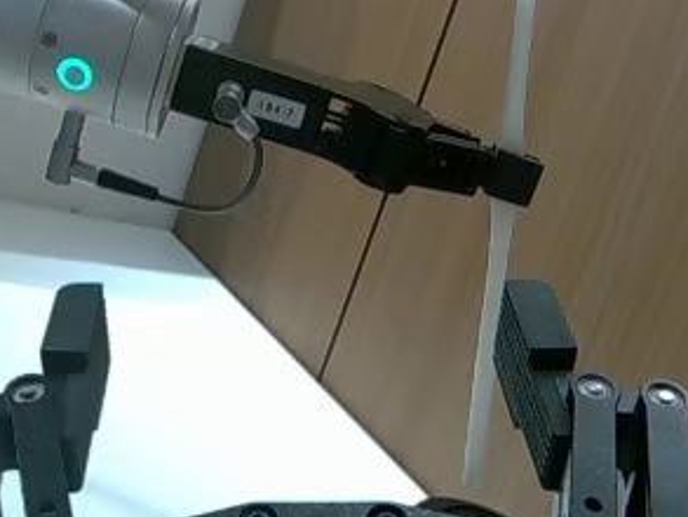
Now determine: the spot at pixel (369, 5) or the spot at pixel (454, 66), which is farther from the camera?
The spot at pixel (369, 5)

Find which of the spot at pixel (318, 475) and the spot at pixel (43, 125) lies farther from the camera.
The spot at pixel (43, 125)

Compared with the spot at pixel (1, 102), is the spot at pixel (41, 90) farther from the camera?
No

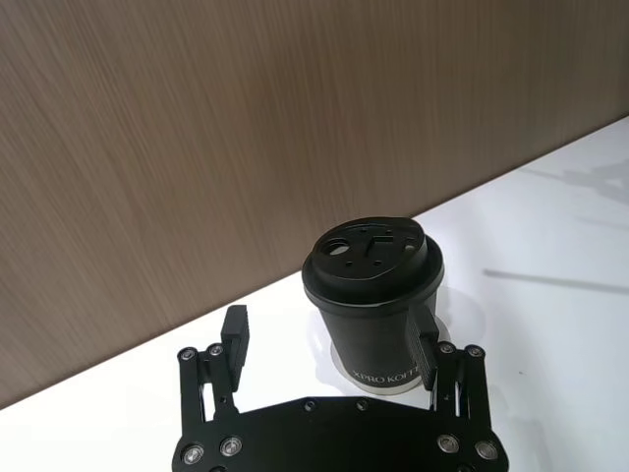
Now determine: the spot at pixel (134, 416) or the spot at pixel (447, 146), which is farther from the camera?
The spot at pixel (447, 146)

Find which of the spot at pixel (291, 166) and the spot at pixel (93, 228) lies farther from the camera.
The spot at pixel (291, 166)

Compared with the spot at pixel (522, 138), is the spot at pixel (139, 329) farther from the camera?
No

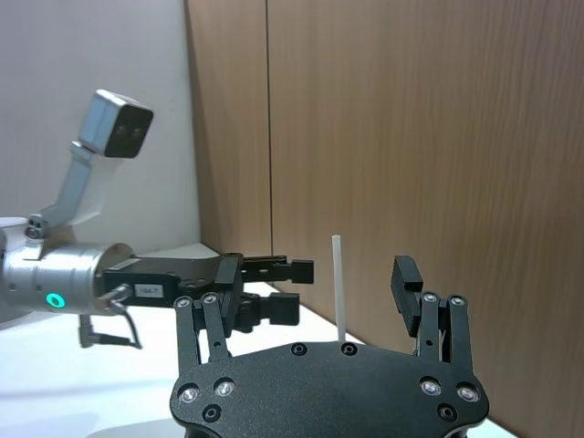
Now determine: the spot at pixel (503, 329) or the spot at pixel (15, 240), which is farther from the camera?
The spot at pixel (503, 329)

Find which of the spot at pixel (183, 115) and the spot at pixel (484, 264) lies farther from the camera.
The spot at pixel (183, 115)

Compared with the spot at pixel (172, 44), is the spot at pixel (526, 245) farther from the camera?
No

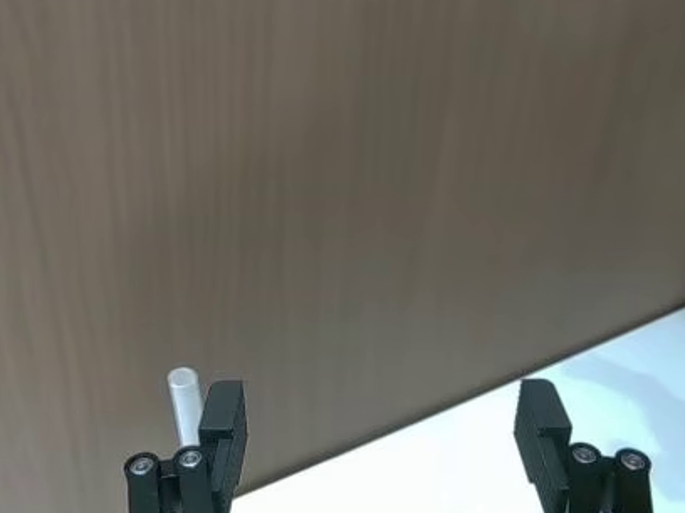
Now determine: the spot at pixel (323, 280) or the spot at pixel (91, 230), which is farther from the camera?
The spot at pixel (323, 280)

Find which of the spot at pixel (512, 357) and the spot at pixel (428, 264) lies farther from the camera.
The spot at pixel (512, 357)

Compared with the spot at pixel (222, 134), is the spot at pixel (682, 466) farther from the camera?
Yes

